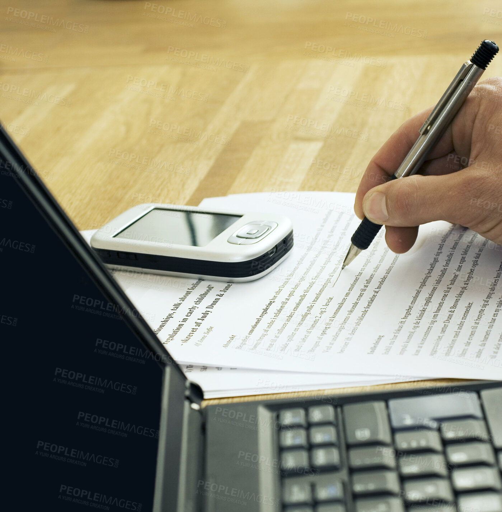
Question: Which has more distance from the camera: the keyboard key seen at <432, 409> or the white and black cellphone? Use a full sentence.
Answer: Comparing how far the white and black cellphone and the keyboard key seen at <432, 409> are from the camera, the farther is the white and black cellphone.

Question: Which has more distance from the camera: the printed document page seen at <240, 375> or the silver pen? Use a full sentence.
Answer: Comparing how far the silver pen and the printed document page seen at <240, 375> are from the camera, the farther is the silver pen.

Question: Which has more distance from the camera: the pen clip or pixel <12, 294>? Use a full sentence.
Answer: Comparing how far pixel <12, 294> and the pen clip are from the camera, the farther is the pen clip.

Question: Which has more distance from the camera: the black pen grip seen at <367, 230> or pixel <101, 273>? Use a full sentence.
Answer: Comparing how far pixel <101, 273> and the black pen grip seen at <367, 230> are from the camera, the farther is the black pen grip seen at <367, 230>.

